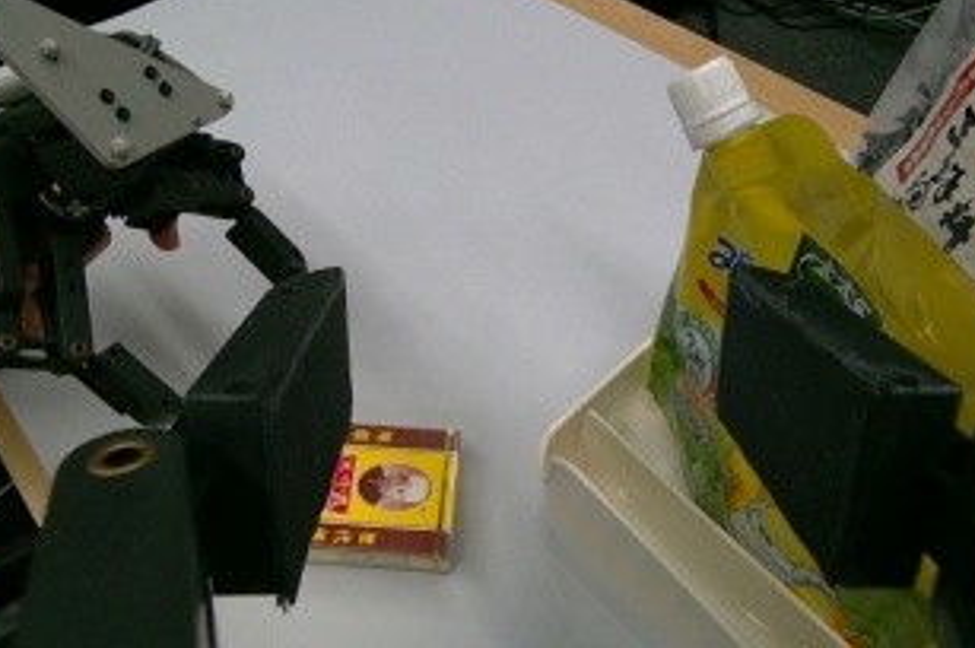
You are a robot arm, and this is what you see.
- breadth of the white cap (millimetres): 19
- lens-to-white cap distance (millimetres): 193
